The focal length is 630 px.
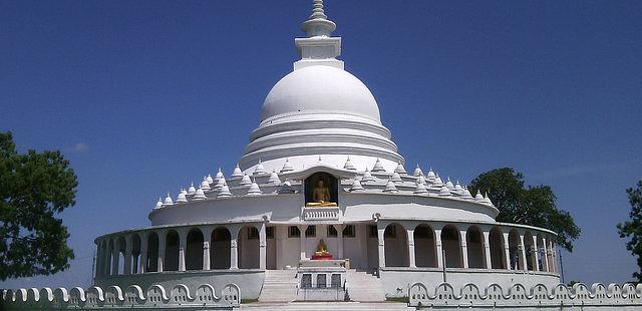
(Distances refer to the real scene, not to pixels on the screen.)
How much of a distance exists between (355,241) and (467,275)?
5938 millimetres

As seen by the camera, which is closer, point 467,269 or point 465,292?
point 465,292

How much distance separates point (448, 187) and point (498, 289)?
1673cm

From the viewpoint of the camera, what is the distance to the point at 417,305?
2175cm

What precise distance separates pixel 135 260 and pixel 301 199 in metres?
13.5

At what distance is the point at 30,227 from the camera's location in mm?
29688

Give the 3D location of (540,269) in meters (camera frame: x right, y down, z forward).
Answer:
(13.95, 7.25, 40.31)

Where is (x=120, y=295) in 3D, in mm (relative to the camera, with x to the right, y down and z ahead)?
(-7035, 4919, 22266)

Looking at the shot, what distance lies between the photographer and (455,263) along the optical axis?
35.2 meters

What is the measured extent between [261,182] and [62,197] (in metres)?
11.1

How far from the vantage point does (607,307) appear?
23938 millimetres

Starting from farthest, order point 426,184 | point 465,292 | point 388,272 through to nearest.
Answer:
point 426,184 > point 388,272 > point 465,292

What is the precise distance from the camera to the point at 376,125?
42469mm

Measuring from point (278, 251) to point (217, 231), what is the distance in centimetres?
416

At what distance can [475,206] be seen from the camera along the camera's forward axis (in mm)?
37594

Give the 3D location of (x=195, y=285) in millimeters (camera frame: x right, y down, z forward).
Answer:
(-6292, 6493, 31656)

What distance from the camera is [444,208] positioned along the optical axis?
3550cm

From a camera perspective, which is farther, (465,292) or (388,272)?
(388,272)

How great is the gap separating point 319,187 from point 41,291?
1493 cm

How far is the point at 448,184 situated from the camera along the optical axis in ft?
128

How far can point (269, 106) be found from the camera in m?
43.6

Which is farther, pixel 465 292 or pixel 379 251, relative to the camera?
pixel 379 251

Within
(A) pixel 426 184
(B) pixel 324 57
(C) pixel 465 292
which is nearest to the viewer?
(C) pixel 465 292
